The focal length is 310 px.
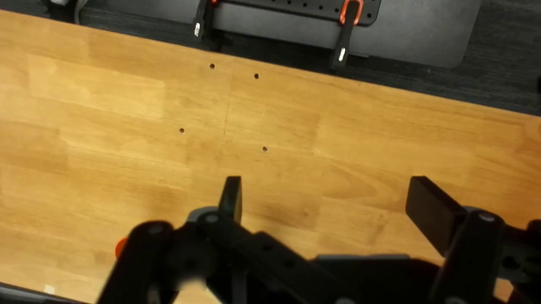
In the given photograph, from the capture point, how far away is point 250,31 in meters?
0.536

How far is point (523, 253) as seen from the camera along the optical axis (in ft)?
0.363

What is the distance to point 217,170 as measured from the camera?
584 millimetres

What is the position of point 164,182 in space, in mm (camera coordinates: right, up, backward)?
(-208, -56, -604)

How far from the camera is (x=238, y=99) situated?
54.8 centimetres

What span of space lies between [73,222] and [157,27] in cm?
93.3

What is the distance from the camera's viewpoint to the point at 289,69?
528 mm

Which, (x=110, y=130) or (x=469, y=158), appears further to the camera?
(x=110, y=130)

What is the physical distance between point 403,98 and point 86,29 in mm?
564

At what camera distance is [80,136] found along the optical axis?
60.1 cm

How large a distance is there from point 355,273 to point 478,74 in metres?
1.405

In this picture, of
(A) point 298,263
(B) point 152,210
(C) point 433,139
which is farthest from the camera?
(B) point 152,210

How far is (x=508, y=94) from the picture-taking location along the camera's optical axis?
1.211 meters

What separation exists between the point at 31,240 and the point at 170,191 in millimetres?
353

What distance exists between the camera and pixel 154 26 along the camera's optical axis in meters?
1.297

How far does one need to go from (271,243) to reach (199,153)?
0.507 metres

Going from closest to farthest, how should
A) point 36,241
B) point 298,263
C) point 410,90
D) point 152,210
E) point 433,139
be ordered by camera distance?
point 298,263
point 433,139
point 152,210
point 36,241
point 410,90

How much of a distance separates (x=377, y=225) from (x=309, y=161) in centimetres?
17.5

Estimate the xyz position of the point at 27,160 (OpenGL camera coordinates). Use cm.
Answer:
(-49.5, -1.4, -63.0)

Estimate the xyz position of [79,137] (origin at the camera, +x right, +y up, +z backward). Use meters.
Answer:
(-0.372, 0.031, -0.602)

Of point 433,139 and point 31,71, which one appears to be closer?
point 433,139

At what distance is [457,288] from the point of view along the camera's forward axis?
0.238ft

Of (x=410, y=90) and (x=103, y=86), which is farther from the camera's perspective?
(x=410, y=90)
